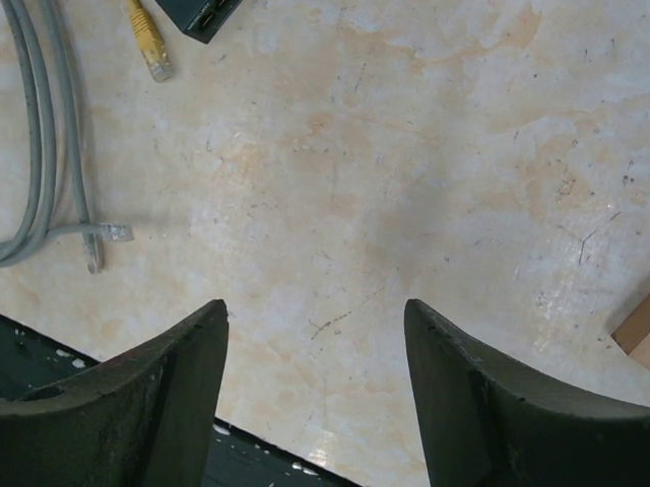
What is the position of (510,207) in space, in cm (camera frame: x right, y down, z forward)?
(9.6, -1.9, 22.5)

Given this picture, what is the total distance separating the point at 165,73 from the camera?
10.53 inches

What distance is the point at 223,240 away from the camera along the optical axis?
28.0 centimetres

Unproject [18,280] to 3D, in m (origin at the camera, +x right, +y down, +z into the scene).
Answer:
(-0.240, 0.029, 0.341)

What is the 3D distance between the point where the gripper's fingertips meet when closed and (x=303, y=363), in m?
0.139

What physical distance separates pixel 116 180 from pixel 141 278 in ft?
0.227

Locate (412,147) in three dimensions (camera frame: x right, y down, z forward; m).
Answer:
(0.047, -0.052, 0.236)

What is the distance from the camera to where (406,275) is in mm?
247

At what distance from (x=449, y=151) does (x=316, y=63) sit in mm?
89

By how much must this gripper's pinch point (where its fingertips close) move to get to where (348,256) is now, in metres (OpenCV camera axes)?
(0.017, -0.014, 0.107)

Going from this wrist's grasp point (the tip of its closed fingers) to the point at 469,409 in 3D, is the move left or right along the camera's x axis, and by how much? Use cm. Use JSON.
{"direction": "right", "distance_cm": 3.1}

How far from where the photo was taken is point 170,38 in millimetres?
269

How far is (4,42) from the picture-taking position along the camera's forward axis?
0.309 metres

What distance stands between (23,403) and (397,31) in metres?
0.229

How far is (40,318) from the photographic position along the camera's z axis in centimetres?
34.0

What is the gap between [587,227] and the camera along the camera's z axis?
0.216 meters

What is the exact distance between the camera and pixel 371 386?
26.4cm

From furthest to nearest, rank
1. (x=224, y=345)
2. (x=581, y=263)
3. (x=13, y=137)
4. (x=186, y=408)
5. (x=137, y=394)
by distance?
(x=13, y=137), (x=581, y=263), (x=224, y=345), (x=186, y=408), (x=137, y=394)

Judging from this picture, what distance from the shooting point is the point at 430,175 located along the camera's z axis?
0.235 metres

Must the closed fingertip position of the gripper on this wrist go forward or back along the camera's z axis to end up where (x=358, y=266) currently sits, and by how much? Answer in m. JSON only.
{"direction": "forward", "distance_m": 0.106}

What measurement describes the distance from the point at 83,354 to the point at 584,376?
0.338 m

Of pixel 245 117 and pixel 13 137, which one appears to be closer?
pixel 245 117

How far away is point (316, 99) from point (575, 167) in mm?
139

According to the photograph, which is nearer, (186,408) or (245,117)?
(186,408)

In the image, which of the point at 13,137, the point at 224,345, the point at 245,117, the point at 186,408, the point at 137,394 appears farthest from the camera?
the point at 13,137

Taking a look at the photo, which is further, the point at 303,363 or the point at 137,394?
the point at 303,363

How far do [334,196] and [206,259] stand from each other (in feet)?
0.315
